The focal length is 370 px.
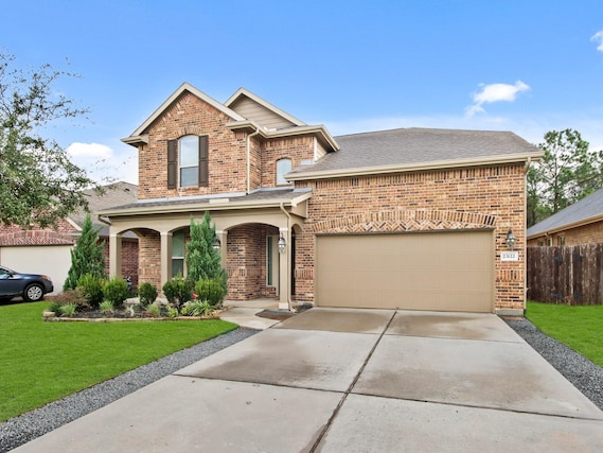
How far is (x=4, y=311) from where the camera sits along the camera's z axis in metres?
10.4

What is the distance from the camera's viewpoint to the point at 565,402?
3722mm

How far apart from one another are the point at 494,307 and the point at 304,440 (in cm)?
756

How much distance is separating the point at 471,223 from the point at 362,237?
2772 mm

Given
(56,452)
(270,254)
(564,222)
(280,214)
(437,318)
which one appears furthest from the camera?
(564,222)

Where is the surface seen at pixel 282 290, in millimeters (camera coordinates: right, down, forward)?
(-497, 1685, 9859)

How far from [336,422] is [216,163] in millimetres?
9992

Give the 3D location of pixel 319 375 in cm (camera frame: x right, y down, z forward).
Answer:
(23, 187, 468)

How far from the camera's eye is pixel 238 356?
5.57 metres

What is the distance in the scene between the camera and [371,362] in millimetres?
5162

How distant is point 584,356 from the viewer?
17.7 feet

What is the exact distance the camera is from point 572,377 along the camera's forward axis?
15.0 feet

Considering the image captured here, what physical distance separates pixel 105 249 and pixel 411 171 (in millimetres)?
12421

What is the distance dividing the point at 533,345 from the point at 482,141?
667 cm

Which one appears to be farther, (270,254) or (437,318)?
(270,254)

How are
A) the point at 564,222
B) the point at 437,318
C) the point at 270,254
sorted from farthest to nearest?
the point at 564,222 > the point at 270,254 > the point at 437,318

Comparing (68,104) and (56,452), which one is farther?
(68,104)

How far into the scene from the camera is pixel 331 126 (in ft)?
60.3

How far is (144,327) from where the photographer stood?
7818 mm

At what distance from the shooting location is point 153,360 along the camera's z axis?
5570mm

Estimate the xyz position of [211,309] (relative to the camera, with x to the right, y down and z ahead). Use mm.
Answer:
(-2164, 1991, 9017)

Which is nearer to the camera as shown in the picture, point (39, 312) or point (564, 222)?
point (39, 312)

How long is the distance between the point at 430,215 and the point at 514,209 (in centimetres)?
195
